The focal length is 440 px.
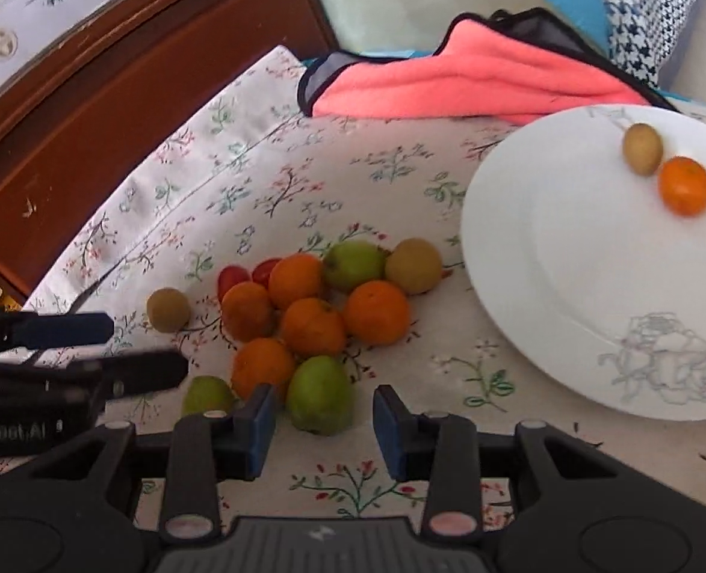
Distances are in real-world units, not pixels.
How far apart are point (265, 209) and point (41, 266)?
0.23 metres

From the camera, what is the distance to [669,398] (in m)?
0.14

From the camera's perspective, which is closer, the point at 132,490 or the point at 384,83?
the point at 132,490

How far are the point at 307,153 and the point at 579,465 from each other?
309 millimetres

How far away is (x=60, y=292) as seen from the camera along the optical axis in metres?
0.32

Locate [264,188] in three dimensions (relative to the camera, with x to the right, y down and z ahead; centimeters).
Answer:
(-6.6, -7.4, 32.6)

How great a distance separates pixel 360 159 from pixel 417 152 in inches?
1.65

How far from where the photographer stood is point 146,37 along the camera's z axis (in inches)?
12.91

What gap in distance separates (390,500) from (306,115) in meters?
0.34

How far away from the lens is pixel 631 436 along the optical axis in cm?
14.4

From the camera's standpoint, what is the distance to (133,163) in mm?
369

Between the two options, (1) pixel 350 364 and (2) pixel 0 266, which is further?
(2) pixel 0 266

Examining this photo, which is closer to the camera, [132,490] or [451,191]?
[132,490]

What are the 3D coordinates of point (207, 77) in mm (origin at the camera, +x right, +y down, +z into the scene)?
(-139, -206, 389)

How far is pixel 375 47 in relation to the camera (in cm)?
45.9

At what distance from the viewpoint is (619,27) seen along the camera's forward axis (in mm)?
315

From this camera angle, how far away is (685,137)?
0.21 metres

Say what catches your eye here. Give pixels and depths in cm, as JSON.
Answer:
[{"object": "folded pink cloth", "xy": [477, 78], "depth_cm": 29.4}, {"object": "round white ceramic plate", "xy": [567, 318], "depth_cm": 17.8}, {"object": "brownish round fruit", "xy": [643, 148], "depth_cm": 20.3}, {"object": "dark wooden ledge", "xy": [146, 84], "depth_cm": 34.8}, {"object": "green pear-shaped fruit", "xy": [321, 394], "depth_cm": 17.8}]
